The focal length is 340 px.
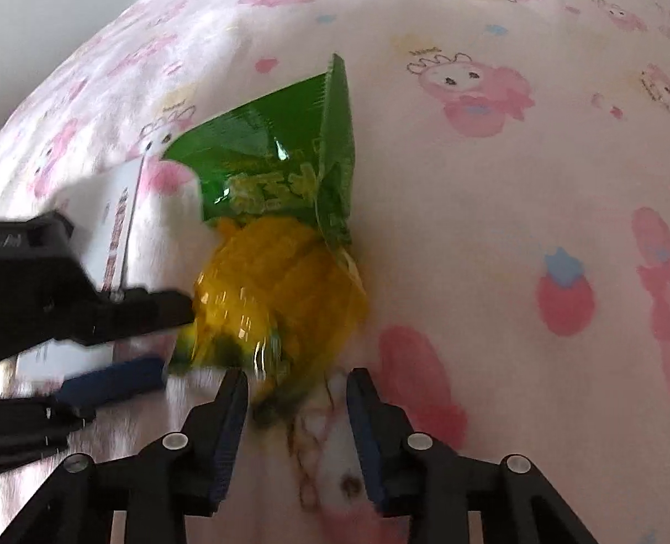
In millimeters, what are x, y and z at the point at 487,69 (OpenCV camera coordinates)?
(96, -123, 168)

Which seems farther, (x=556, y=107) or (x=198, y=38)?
(x=198, y=38)

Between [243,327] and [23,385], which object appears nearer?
[243,327]

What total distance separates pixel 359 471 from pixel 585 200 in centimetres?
14.6

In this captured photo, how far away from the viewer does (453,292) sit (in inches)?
4.63

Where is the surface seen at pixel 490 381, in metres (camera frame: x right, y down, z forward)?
(0.053, 0.036, 0.103)

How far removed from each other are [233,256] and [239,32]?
237 millimetres

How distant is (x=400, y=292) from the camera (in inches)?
4.76

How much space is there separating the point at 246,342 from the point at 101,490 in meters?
0.065

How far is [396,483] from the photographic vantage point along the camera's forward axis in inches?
2.71

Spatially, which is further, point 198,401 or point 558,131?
point 558,131

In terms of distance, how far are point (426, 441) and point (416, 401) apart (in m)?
0.027

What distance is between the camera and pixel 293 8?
0.239m

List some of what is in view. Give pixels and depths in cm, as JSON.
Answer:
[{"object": "snack bag", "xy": [279, 264], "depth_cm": 11.3}, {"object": "pink blanket", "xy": [521, 188], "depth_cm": 13.0}]

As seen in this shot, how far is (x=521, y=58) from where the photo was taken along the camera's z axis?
0.171 metres

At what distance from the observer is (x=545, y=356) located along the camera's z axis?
0.102 meters

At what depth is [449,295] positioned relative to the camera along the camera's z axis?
0.117m

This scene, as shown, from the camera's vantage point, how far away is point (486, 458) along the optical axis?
0.092 meters
